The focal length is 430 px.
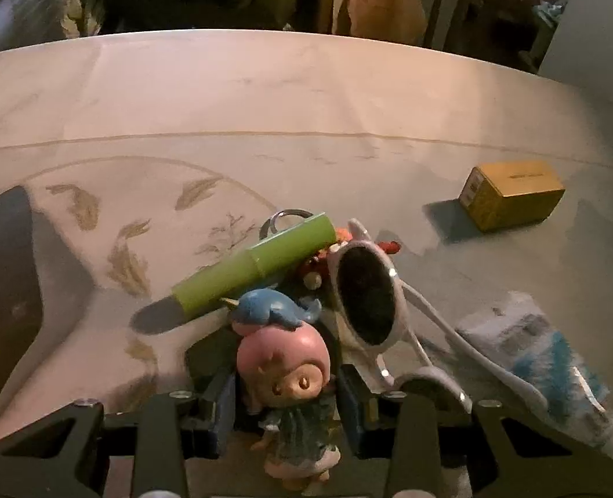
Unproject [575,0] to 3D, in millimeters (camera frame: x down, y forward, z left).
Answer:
(-615, 784, -661)

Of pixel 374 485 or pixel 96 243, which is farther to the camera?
pixel 96 243

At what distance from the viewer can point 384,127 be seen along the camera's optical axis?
0.32 m

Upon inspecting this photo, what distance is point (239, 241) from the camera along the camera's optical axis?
0.740 feet

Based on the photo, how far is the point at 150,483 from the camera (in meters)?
0.06

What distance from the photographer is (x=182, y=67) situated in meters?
0.34

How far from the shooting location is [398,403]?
10.0cm

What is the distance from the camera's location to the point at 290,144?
0.28 meters

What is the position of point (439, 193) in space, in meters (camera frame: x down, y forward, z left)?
(-0.037, 0.275, -0.088)

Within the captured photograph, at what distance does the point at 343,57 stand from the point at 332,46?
1.09 inches

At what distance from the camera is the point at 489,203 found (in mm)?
246

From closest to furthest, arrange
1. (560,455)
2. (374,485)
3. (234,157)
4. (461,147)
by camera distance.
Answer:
(560,455)
(374,485)
(234,157)
(461,147)

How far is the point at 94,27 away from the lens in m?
0.86

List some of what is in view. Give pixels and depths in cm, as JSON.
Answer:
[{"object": "pink pig figurine", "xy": [289, 377], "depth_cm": 13.8}, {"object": "yellow-brown box", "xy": [512, 195], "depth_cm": 24.0}, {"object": "small red toy", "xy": [321, 261], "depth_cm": 20.3}, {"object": "dark lid", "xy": [2, 279], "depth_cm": 18.7}, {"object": "green tube", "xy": [254, 267], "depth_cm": 19.0}]

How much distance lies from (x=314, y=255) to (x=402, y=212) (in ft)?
0.27

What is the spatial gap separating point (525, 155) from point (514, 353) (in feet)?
0.70

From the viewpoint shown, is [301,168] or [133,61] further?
[133,61]

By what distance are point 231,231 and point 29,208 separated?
0.410 ft
